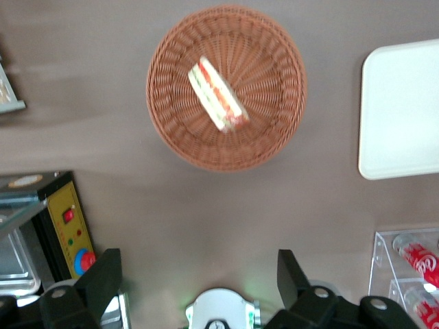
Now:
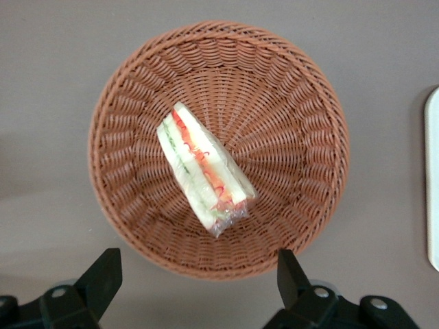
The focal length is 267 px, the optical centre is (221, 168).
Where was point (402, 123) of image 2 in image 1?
[347, 76]
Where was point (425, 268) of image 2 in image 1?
[356, 174]
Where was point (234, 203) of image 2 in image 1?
[235, 116]
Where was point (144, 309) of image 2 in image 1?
[174, 194]
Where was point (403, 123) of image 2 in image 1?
[348, 76]
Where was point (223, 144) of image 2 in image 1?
[230, 85]
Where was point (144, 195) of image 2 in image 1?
[177, 117]
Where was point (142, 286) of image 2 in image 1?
[173, 178]
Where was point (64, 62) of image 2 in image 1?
[126, 25]
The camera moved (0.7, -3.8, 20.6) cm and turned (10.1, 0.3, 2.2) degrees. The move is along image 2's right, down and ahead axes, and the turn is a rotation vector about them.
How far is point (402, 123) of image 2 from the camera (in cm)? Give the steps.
Match in image 1: (347, 76)
Lens distortion: small
Without the rotation = (347, 76) rotated by (-10.1, -0.3, -2.2) degrees = (337, 122)
Shift in x = 337 − 402 = -65 px
Pixels from centre = 337 − 221 = 116 px
Depth = (focal length × move right − pixels from centre × move ahead) ÷ shift = (267 × 0.7 − 116 × 20.6) ÷ (-65) = (186.9 − 2389.6) ÷ (-65) = -2202.7 ÷ (-65) = 33.9 cm
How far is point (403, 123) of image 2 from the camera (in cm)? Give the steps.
Match in image 1: (348, 76)
Lens distortion: small
Without the rotation = (348, 76) rotated by (-10.1, -0.3, -2.2) degrees = (338, 122)
Shift in x = 338 − 403 = -65 px
Pixels from centre = 338 − 221 = 117 px
Depth = (focal length × move right − pixels from centre × move ahead) ÷ shift = (267 × 0.7 − 117 × 20.6) ÷ (-65) = (186.9 − 2410.2) ÷ (-65) = -2223.3 ÷ (-65) = 34.2 cm
